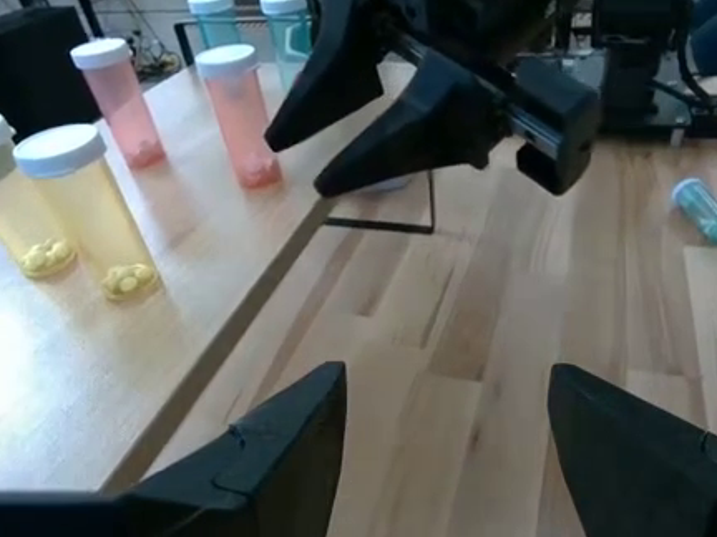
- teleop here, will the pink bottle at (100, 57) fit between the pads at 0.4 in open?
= no
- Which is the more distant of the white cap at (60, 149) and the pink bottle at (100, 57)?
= pink bottle
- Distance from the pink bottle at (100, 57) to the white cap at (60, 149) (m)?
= 0.121
